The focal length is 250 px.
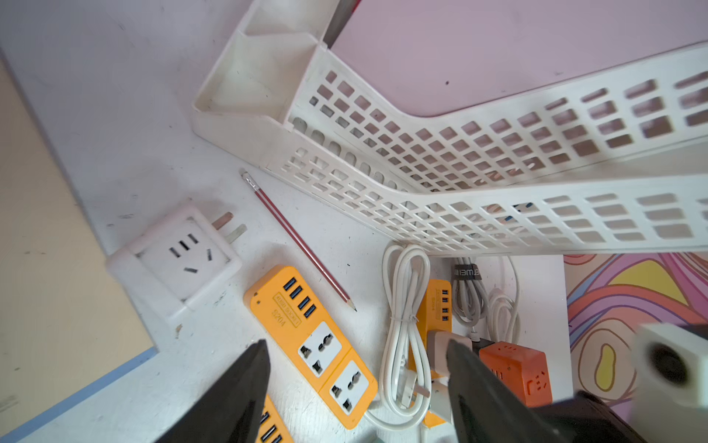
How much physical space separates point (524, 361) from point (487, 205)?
22.6 cm

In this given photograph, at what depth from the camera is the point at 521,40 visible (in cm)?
17.0

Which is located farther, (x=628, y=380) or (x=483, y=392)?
(x=628, y=380)

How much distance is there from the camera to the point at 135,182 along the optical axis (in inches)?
7.82

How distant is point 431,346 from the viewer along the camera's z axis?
0.294 meters

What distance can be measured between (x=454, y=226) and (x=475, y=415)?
0.188 metres

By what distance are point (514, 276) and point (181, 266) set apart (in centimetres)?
54.3

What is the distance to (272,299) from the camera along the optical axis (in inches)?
8.45

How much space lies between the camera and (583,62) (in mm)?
168

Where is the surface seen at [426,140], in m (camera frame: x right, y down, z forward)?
(0.077, -0.079, 0.268)

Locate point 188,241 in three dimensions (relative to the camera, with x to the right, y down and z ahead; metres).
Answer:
(-0.112, 0.015, 0.166)

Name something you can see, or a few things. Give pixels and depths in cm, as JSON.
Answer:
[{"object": "white file rack", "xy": [421, 161], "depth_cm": 30.1}, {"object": "white cube plug", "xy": [180, 257], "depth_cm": 16.2}, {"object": "pencil", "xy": [299, 242], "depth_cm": 26.1}, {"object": "orange strip", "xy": [310, 345], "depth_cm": 22.7}]

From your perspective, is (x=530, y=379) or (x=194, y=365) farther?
(x=530, y=379)

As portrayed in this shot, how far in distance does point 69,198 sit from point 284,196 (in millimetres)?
155

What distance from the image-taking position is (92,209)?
18.3 centimetres

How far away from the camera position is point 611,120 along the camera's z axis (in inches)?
7.59

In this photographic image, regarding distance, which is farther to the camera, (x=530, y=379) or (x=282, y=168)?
(x=530, y=379)

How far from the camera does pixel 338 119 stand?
0.289 m
